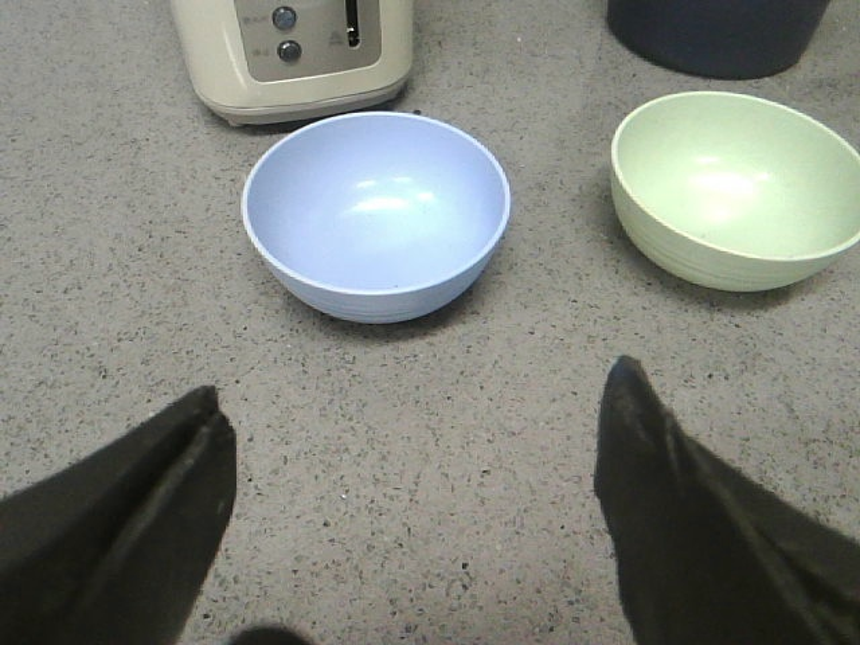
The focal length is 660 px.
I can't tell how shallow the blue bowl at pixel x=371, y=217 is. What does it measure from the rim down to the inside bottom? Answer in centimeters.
4.8 centimetres.
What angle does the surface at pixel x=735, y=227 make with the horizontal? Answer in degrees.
1°.
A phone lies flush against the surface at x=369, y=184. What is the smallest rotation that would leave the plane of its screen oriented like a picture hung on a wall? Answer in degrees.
44°.
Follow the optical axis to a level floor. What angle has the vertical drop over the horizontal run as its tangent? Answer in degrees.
53°.
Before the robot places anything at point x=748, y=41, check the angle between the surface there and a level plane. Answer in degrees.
87°.
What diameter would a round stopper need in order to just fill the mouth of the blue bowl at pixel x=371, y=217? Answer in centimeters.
12.8 centimetres.
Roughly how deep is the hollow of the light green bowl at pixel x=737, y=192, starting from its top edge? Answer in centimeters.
5.0 centimetres.
